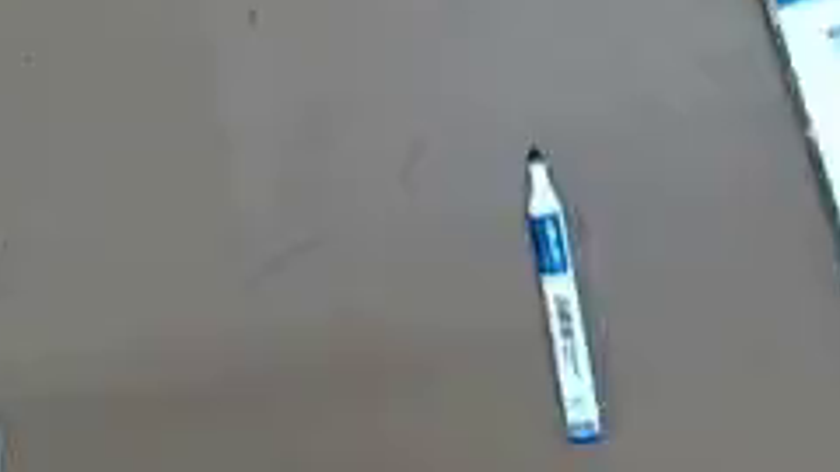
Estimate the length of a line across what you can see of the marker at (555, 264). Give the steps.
True size ≈ 13.7 cm
Edge pixels: (534, 151), (588, 443)
Apparent size = √((588 − 534)² + (443 − 151)²) = 297 px
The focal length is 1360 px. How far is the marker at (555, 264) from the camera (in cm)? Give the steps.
Distance = focal length × true size ÷ apparent size = 1360 × 13.7 ÷ 297 = 62.7 cm
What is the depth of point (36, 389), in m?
0.626
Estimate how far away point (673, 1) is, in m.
0.620
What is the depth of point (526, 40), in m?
0.620
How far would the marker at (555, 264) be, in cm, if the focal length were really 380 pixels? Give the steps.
Distance = focal length × true size ÷ apparent size = 380 × 13.7 ÷ 297 = 17.5 cm
